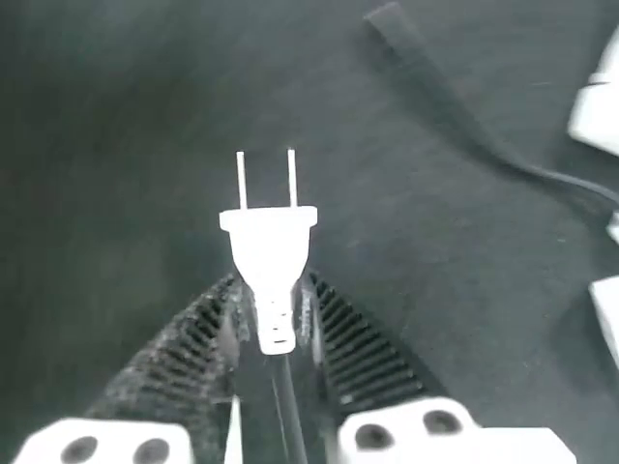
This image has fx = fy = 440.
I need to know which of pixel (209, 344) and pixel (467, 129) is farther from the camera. pixel (467, 129)
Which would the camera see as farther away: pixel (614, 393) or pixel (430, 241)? pixel (614, 393)
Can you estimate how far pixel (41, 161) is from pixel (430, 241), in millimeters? 145 mm
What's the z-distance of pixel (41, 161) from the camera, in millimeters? 144 mm
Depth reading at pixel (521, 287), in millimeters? 195 mm
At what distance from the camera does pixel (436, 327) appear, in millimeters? 190 mm
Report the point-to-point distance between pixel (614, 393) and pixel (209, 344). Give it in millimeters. 224 mm
